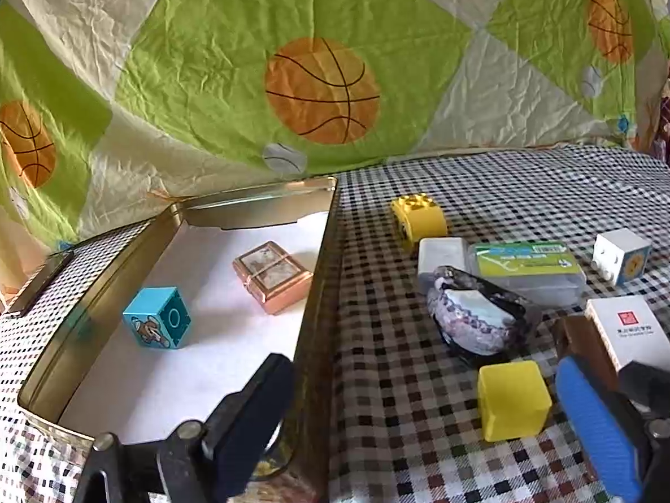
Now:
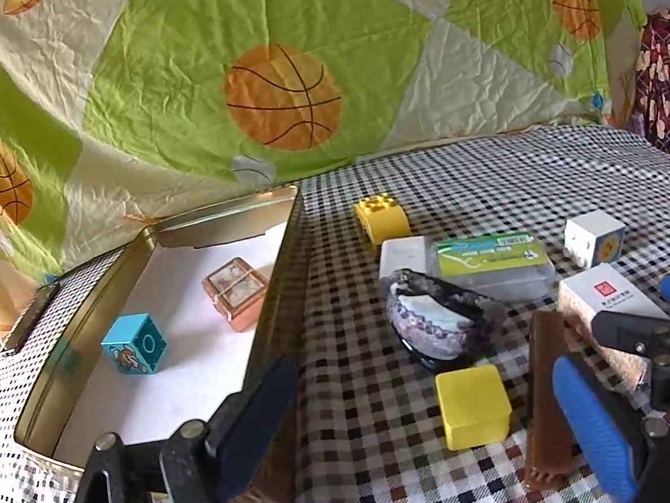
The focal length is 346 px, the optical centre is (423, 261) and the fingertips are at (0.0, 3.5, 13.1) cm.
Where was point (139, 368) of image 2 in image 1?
[161, 342]
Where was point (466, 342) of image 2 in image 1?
[509, 338]
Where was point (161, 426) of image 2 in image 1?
[183, 403]
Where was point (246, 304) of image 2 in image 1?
[282, 287]
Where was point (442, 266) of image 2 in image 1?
[481, 267]
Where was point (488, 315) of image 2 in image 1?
[528, 316]
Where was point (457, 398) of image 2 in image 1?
[499, 391]
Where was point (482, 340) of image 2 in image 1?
[520, 339]
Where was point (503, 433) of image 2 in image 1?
[538, 427]
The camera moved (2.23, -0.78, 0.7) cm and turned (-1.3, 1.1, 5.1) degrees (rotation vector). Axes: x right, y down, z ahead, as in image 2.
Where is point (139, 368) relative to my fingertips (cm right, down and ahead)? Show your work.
Same point in image 1: (161, 342)
Lens distortion: too large to triangulate
Depth ≈ 17.3 cm
Right of the camera ≈ -20.0 cm
Down from the camera ≈ 7.5 cm
Offset = (right, down, depth) - fingertips = (-20.0, 7.5, 17.3) - (0.0, 3.5, 13.1) = (-20.0, 4.0, 4.2) cm
Between the fingers? no
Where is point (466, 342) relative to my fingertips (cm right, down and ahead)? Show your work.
Same point in image 1: (509, 338)
Lens distortion: small
Without the rotation = (509, 338) rotated by (1.3, -1.1, -5.1) degrees = (508, 322)
Disparity in x = 508 - 466 = 42 px
Pixels from centre = 508 - 423 = 85 px
Depth = (focal length · move right - pixels from centre · move ahead) / disparity = (346 · 2.23 - 85 · 0.7) / 42 = (771.58 - 59.5) / 42 = 712.08 / 42 = 17.0 cm
Right of the camera = (x - centre x) · depth / focal length = (466 - 423) · 17.0 / 346 = 2.1 cm
Down from the camera = (y - centre y) · depth / focal length = (342 - 261) · 17.0 / 346 = 4.0 cm
Offset = (right, down, depth) - fingertips = (2.1, 4.0, 17.0) - (0.0, 3.5, 13.1) = (2.1, 0.5, 3.9) cm
Between the fingers? no
